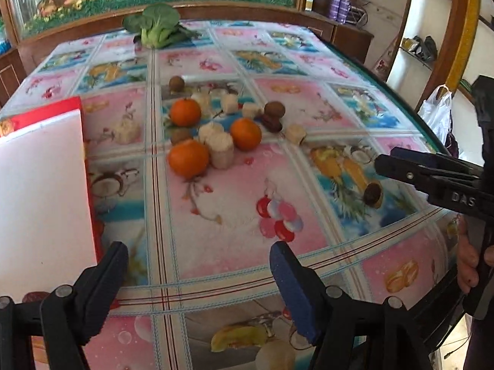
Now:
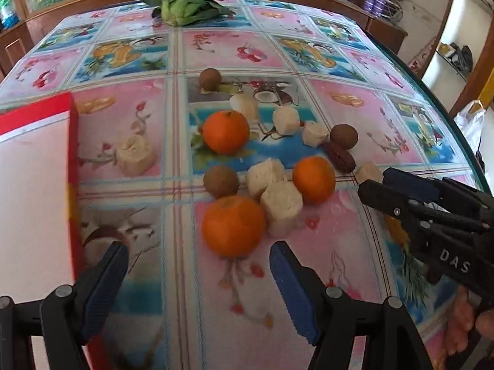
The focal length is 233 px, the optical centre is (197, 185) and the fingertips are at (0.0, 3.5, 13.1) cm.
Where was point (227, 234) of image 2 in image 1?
[182, 158]
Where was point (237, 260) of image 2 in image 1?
[194, 182]
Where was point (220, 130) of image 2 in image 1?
[179, 109]
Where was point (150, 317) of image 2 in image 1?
[135, 221]
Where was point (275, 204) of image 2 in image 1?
[213, 143]
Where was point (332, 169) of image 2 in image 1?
[260, 127]
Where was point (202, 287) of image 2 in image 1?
[171, 200]
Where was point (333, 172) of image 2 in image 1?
[259, 128]
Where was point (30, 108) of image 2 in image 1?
[47, 107]
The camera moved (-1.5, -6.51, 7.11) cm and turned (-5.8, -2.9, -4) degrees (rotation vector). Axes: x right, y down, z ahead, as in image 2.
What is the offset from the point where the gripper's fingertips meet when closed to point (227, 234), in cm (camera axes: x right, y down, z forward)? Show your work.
In image 1: (182, 158)
Lens distortion: small
Corrected for the turn = (182, 158) rotated by (5.8, 2.9, 4) degrees = (196, 133)
Parallax in y = 133 − 234 = -101 px
Pixels from centre = 133 − 185 = -52 px
Depth = (focal length × move down − pixels from centre × move ahead) / parallax = (233 × (-6.51) − (-52) × 7.11) / (-101) = (-1516.83 − (-369.72)) / (-101) = -1147.11 / (-101) = 11.4 cm
Right of the camera = (x − centre x) × depth / focal length = (227 − 197) × 11.4 / 233 = 1.5 cm
Down from the camera = (y − centre y) × depth / focal length = (234 − 185) × 11.4 / 233 = 2.4 cm
Offset = (right, down, depth) − fingertips = (1.5, 2.4, 11.4) − (0.0, 3.5, 13.1) = (1.5, -1.1, -1.7) cm
Between the fingers? maybe
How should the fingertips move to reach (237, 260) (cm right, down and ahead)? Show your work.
In image 1: (194, 182)
Lens distortion: small
Corrected for the turn = (194, 182) rotated by (5.8, 2.9, 4) degrees = (207, 159)
Parallax in y = 159 − 260 = -101 px
Pixels from centre = 159 − 185 = -26 px
Depth = (focal length × move down − pixels from centre × move ahead) / parallax = (233 × (-6.51) − (-26) × 7.11) / (-101) = (-1516.83 − (-184.86)) / (-101) = -1331.97 / (-101) = 13.2 cm
Right of the camera ≈ 2.4 cm
Down from the camera ≈ 4.5 cm
Offset = (right, down, depth) − fingertips = (2.4, 4.5, 13.2) − (0.0, 3.5, 13.1) = (2.4, 1.0, 0.1) cm
Between the fingers? maybe
